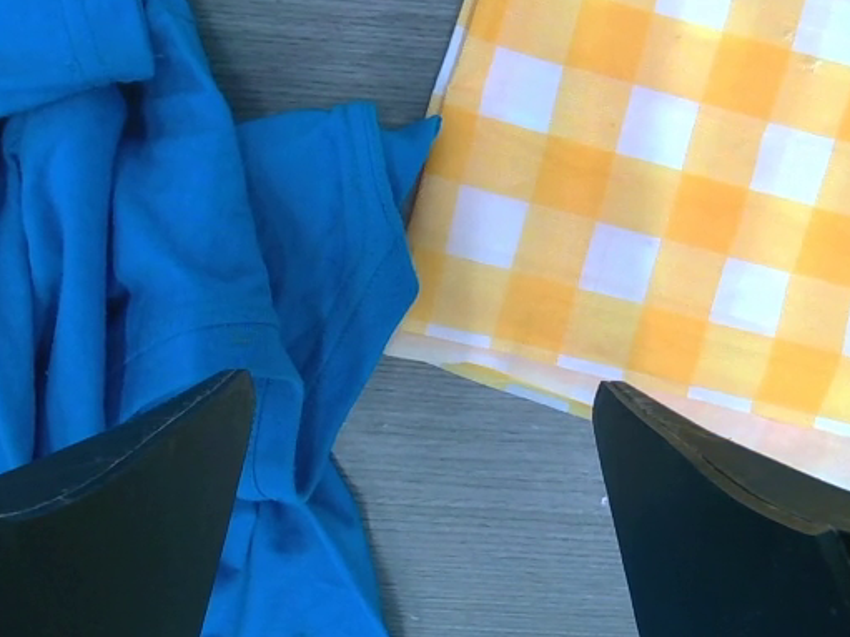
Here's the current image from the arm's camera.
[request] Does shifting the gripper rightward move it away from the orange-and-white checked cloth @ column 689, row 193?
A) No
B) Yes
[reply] A)
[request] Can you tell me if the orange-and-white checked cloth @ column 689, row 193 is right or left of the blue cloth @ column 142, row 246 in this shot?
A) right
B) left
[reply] A)
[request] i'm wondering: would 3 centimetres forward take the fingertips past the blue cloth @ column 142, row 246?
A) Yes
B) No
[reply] B)
